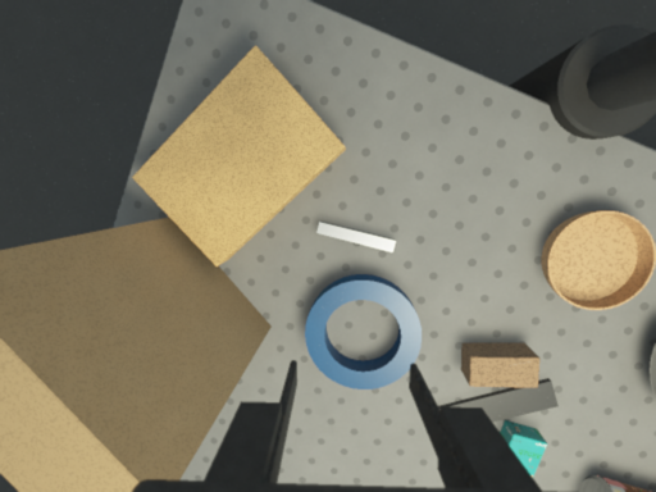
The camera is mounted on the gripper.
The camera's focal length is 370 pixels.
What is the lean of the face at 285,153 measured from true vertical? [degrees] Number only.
90
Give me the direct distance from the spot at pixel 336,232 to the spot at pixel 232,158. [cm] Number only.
11.9
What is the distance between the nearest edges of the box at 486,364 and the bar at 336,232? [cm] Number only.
12.2
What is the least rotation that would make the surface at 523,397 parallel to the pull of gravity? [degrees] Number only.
90
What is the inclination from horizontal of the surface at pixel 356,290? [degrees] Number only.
0
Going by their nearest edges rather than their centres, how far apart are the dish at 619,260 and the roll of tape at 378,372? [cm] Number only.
12.5
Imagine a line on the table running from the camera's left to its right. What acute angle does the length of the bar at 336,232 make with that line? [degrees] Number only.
14
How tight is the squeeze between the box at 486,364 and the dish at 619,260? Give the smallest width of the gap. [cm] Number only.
5.7
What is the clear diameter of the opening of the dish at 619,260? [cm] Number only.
8.9
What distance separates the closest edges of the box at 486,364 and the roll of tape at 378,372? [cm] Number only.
4.6
